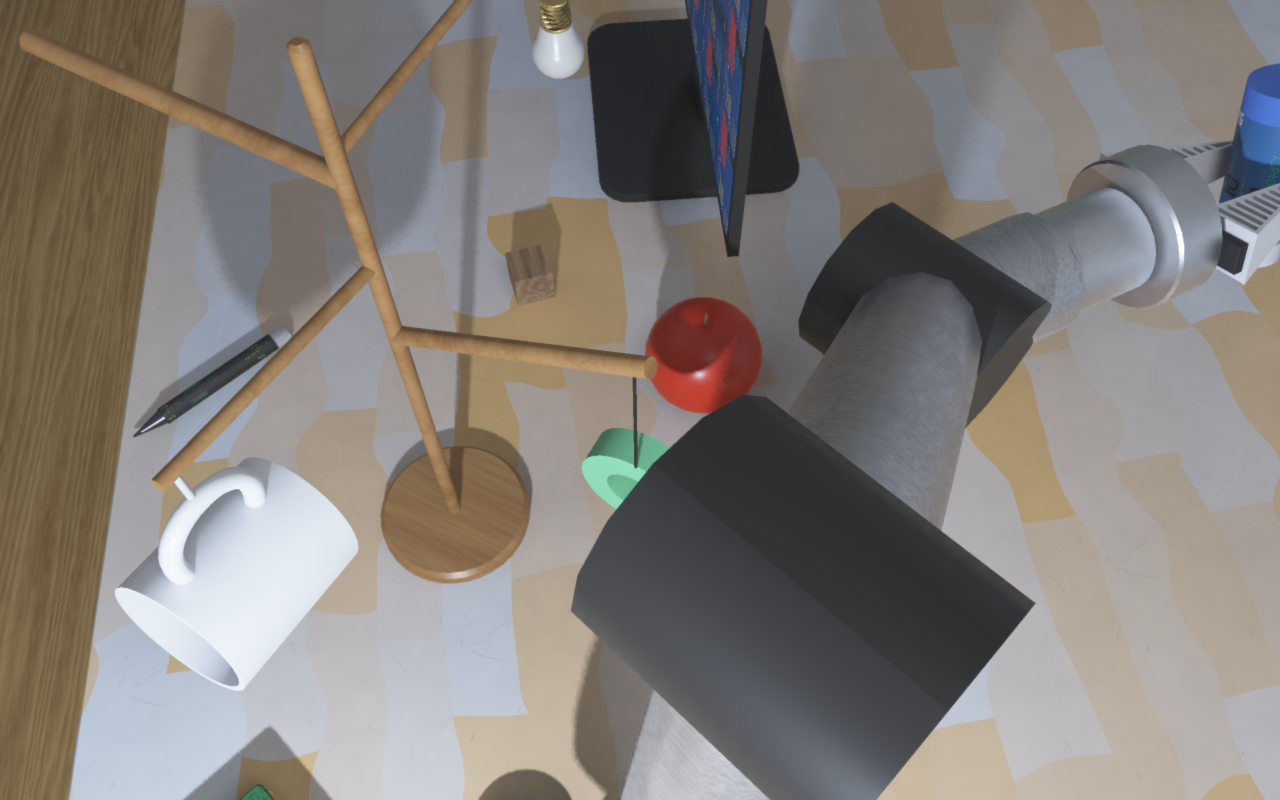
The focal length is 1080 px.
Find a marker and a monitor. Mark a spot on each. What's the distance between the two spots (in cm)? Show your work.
Marker: pixel (217, 379), depth ≈ 79.2 cm
Monitor: pixel (669, 116), depth ≈ 93.9 cm
Offset in the image plane ≈ 40.9 cm
Depth offset = 93.9 − 79.2 = 14.7 cm
Distance = √(offset in the image plane² + depth offset²) = √(40.9² + 14.7²) = 43.5 cm
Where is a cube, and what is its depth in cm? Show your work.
Position in the image: (530, 274)
Edges: (524, 248), (537, 300)
Size in the image = √((537 − 524)² + (300 − 248)²) = 54 px
Physical size ≈ 4.1 cm
Depth = focal length × physical size ÷ size in the image = 1080 × 4.1 ÷ 54 = 82.0 cm
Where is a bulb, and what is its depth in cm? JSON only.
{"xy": [557, 41], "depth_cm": 57.0}
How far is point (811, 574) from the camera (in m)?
0.25
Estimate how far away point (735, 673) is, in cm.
25.0
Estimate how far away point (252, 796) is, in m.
0.61
